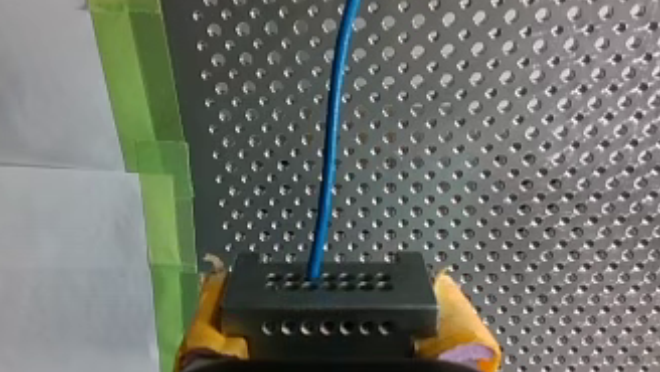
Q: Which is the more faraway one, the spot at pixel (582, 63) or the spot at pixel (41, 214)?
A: The spot at pixel (41, 214) lies farther out.
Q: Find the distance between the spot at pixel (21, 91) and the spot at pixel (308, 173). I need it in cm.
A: My estimate is 22.3 cm.
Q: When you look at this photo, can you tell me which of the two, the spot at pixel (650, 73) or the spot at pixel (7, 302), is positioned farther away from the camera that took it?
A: the spot at pixel (7, 302)
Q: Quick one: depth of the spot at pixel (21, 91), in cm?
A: Approximately 45.3 cm.
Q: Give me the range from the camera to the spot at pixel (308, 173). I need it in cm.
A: The depth is 46.1 cm.
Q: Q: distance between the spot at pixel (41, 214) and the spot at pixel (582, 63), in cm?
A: Around 42.8 cm.
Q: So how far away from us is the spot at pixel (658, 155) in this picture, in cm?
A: About 43.9 cm.
